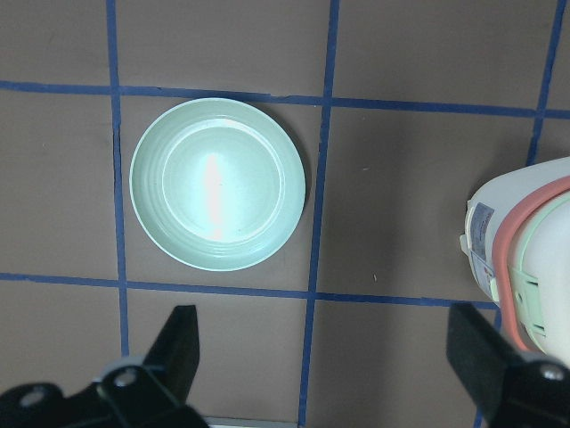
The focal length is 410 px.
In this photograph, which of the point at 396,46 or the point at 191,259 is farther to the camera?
the point at 191,259

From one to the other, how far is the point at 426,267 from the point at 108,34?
0.46 m

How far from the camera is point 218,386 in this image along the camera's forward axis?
0.54 m

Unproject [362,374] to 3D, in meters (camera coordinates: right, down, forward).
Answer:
(0.095, 0.208, 0.530)

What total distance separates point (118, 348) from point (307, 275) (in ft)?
0.86

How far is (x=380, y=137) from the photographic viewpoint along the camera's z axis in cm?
47.9

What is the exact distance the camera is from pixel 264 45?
0.46 metres

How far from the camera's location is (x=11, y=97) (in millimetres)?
480

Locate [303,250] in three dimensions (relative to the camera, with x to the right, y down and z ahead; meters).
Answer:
(0.018, 0.045, 0.504)

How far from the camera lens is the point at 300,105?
0.47 m

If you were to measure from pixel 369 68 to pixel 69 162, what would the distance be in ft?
1.21

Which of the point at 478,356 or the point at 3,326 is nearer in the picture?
the point at 478,356

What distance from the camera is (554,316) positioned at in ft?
1.03

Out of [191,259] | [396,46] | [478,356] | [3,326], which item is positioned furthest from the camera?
[3,326]

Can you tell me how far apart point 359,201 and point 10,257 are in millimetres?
439

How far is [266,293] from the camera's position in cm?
51.5

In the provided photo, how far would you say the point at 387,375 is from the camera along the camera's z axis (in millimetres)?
529

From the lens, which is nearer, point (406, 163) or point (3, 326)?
point (406, 163)

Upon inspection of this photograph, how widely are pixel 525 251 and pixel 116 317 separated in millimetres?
465

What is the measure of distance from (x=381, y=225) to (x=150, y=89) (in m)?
0.31

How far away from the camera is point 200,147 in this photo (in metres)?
0.48

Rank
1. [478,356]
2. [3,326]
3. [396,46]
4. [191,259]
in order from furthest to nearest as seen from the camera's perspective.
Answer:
[3,326], [191,259], [396,46], [478,356]

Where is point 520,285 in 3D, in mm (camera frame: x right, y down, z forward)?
(189, 59, 335)
